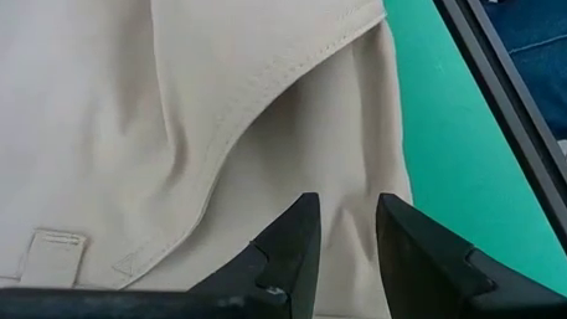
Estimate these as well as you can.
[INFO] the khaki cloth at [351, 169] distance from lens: 159 mm
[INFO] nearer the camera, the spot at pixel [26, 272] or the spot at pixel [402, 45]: the spot at pixel [26, 272]
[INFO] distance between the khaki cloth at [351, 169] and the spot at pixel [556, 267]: 102 mm
